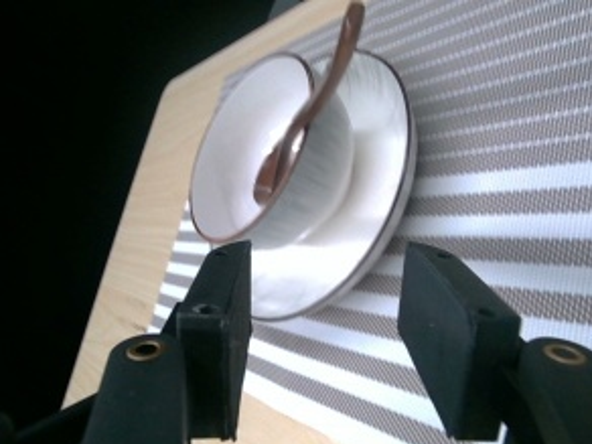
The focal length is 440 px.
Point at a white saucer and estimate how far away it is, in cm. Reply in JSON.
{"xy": [309, 270], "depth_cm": 27.9}
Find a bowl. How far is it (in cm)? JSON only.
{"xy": [264, 100], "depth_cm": 27.9}
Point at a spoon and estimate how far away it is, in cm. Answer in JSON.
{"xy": [303, 118], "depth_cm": 20.1}
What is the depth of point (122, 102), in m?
1.20
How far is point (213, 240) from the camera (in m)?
0.25
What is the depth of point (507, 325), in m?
0.07
